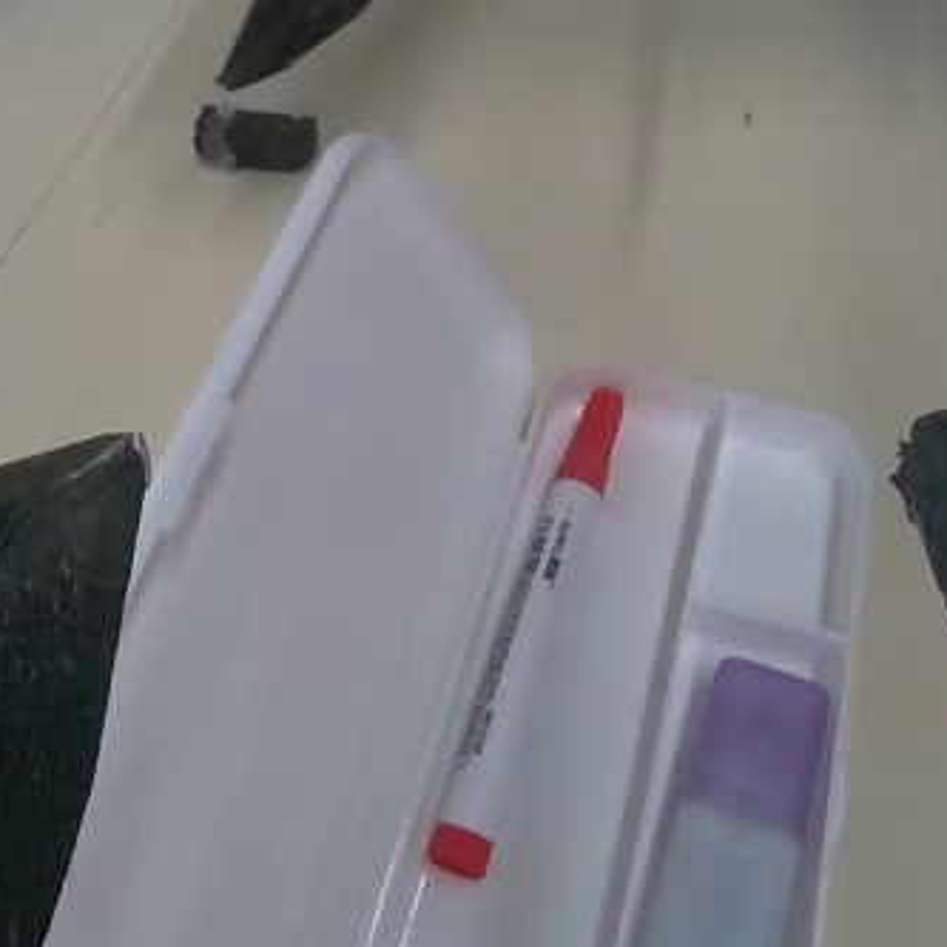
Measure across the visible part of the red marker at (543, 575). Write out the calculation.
Real size ≈ 12.6 cm
Edge pixels: (452, 872), (600, 391)
Apparent size = √((600 - 452)² + (872 - 391)²) = 503 px
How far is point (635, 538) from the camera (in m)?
0.283
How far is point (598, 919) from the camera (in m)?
0.235
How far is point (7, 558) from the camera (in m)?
0.072
